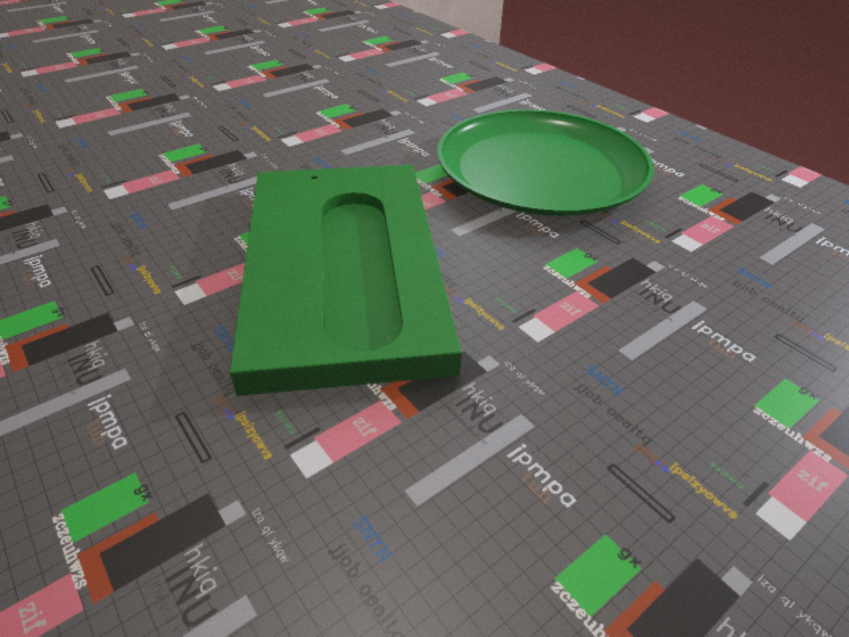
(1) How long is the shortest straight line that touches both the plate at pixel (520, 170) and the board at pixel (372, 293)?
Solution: 2.2 centimetres
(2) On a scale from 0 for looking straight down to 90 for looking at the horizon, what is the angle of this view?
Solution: 48 deg
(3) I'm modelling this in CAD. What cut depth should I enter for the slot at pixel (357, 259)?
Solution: 0.9 centimetres
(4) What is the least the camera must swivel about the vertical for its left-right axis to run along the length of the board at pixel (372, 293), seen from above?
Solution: 82 deg
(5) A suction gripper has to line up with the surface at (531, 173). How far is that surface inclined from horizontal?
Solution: 0 deg
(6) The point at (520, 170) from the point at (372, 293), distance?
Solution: 20.2 centimetres
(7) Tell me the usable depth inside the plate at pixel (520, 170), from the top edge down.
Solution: 1.3 centimetres
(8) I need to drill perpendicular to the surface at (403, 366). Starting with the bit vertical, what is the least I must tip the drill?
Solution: 90 deg
